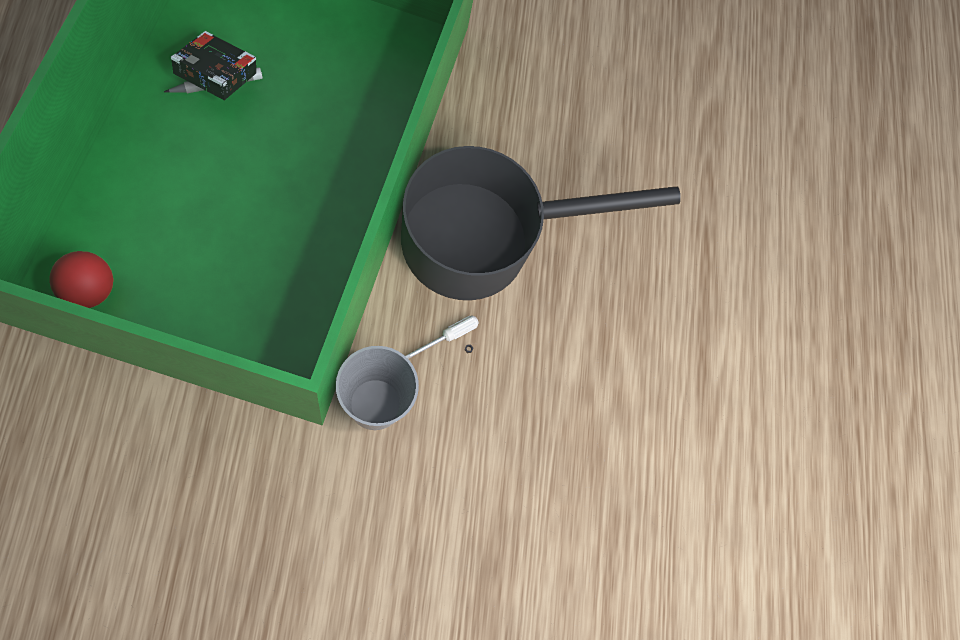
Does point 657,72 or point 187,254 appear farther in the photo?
point 657,72

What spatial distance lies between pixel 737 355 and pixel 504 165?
0.391 metres

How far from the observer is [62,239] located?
1.030 m

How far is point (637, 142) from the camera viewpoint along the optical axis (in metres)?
1.191

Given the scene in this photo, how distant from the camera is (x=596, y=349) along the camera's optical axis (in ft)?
3.564

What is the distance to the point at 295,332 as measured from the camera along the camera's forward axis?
1.035m

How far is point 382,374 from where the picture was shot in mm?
1011

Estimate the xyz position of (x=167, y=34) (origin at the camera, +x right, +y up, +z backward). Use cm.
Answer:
(-41.6, 38.0, -113.6)

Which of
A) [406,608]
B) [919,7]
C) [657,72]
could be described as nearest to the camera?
[406,608]

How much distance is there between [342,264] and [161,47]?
38.8 centimetres

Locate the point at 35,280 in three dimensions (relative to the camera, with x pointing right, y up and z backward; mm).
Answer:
(-527, 47, -1010)

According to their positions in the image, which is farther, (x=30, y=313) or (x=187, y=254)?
(x=187, y=254)

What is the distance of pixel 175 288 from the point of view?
40.57 inches

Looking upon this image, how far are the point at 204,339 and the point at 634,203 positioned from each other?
0.541 m

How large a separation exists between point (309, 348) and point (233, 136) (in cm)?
30.3

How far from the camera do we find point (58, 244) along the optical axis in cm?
102.7

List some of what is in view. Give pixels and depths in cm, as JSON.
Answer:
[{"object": "pot", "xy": [487, 219], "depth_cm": 111.7}, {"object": "box", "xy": [214, 65], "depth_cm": 107.3}]

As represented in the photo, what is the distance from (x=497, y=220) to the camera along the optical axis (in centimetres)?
111.8
